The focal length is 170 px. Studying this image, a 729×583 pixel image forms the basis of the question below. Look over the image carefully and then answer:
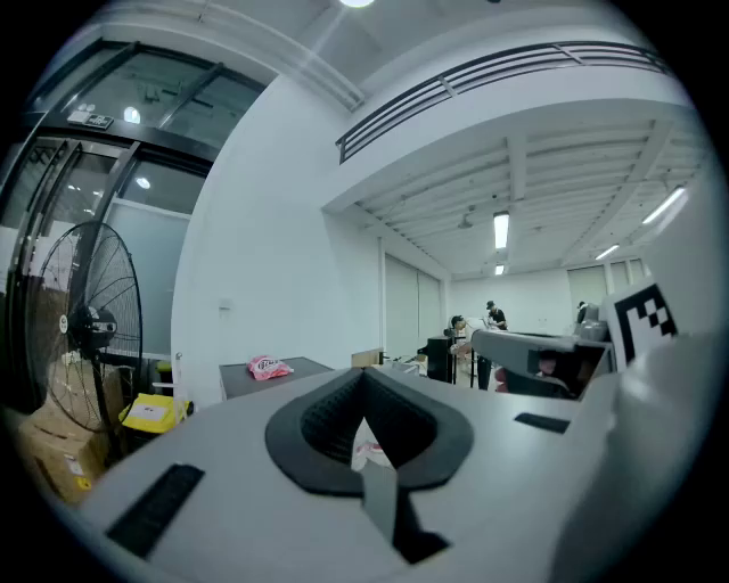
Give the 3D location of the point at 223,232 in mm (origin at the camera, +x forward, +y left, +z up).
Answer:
(1060, 1062, 420)

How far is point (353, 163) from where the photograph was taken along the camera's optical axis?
1.477 m

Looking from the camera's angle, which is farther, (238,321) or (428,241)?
(428,241)

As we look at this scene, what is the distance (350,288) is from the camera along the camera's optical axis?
6.635 ft

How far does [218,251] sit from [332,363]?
1.466 metres

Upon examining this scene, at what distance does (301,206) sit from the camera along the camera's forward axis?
1599 millimetres

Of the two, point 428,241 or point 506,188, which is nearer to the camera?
point 506,188

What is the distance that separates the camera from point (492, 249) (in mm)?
3238

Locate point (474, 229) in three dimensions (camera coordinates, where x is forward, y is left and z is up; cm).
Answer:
(251.5, -185.5, 98.7)

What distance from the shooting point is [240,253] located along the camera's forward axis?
1.160 m

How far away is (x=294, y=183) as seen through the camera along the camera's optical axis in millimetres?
1545

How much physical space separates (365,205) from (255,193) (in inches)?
52.00

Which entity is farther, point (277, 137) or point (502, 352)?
point (277, 137)

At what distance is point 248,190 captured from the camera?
3.942ft

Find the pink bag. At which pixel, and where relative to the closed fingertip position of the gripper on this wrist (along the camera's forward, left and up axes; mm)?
[269,368], offset (690, 511, -375)

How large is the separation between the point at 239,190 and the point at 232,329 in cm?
113.1

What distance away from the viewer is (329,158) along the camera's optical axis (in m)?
1.924

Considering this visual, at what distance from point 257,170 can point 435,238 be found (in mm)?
2885
